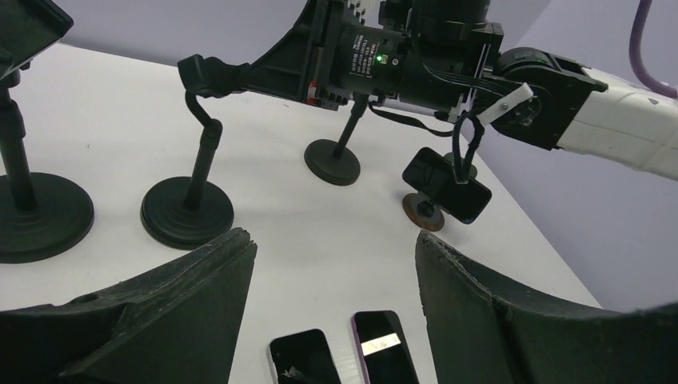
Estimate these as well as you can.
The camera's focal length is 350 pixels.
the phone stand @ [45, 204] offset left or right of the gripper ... left by 32.0 cm
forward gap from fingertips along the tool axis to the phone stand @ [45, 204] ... 14.2 cm
